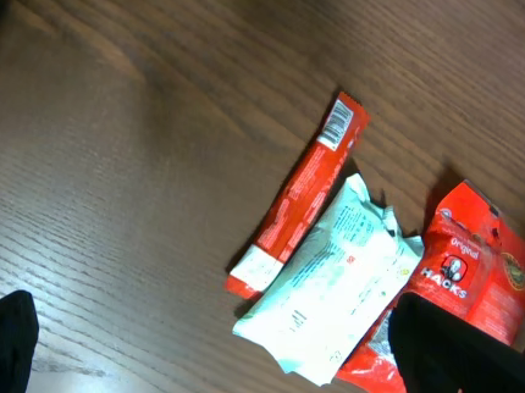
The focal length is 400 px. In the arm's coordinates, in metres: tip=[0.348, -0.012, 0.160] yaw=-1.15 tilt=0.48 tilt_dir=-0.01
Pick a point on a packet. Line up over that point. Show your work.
Packet: at (311, 317)
Going straight down, the gripper lands at: (153, 220)
Offset right in the image ≈ 0.102 m
Offset up in the image ≈ -0.063 m
Image right, in the arm's axes = (cos(yaw), sin(yaw)) = (cos(-1.15), sin(-1.15)) = (0.408, -0.913)
Image up, in the arm's axes = (-sin(yaw), cos(yaw)) = (0.913, 0.408)
Move = offset right × image right + offset up × image up = 0.102 × (0.408, -0.913) + (-0.063) × (0.913, 0.408) = (-0.016, -0.119) m
Goal = tip + move = (0.348, -0.012) + (-0.016, -0.119) = (0.332, -0.131) m
Distance to move = √((-0.016)² + (-0.119)²) = 0.120 m
Lined up before moving (within 0.02 m)? 0.120 ≥ 0.02, so no
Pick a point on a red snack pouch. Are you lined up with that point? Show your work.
Red snack pouch: at (298, 204)
Going straight down, the gripper lands at: (153, 220)
Offset right in the image ≈ 0.096 m
Offset up in the image ≈ 0.011 m
Image right, in the arm's axes = (cos(yaw), sin(yaw)) = (cos(-1.15), sin(-1.15)) = (0.408, -0.913)
Image up, in the arm's axes = (-sin(yaw), cos(yaw)) = (0.913, 0.408)
Move = offset right × image right + offset up × image up = 0.096 × (0.408, -0.913) + 0.011 × (0.913, 0.408) = (0.049, -0.083) m
Goal = tip + move = (0.348, -0.012) + (0.049, -0.083) = (0.397, -0.095) m
Distance to move = √(0.049² + (-0.083)²) = 0.096 m
Lined up (within 0.02 m)? 0.096 ≥ 0.02, so no
